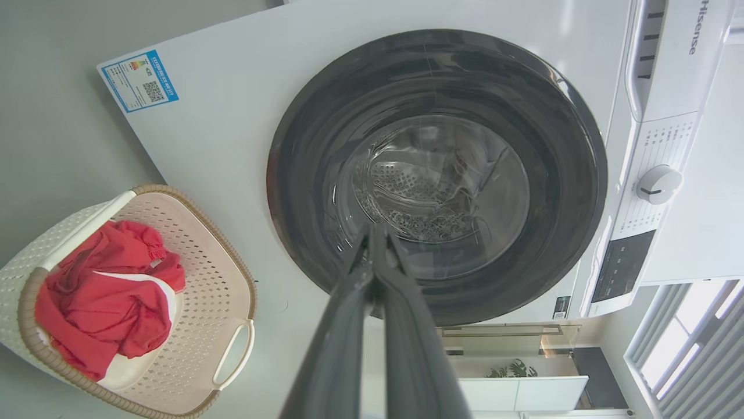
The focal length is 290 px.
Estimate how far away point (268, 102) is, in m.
0.398
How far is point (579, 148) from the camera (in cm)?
34.1
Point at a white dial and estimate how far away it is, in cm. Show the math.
Pixel: (658, 184)
Edges: (646, 201), (670, 167)
Apparent span = √((670 − 646)² + (201 − 167)²) = 42 px
Physical span ≈ 5.5 cm
Distance = focal length × physical span ÷ apparent span = 290 × 5.5 ÷ 42 = 38.0 cm
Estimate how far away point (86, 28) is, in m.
0.403
